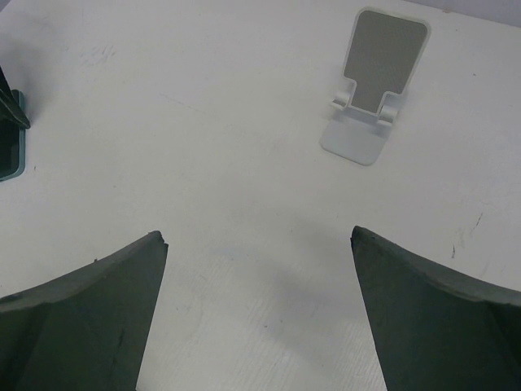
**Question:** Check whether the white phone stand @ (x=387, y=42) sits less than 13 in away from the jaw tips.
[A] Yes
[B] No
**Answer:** [A] Yes

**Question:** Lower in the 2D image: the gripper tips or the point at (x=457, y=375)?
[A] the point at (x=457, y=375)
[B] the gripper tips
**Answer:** [A] the point at (x=457, y=375)

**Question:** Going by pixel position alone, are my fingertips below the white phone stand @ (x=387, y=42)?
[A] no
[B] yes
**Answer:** [B] yes

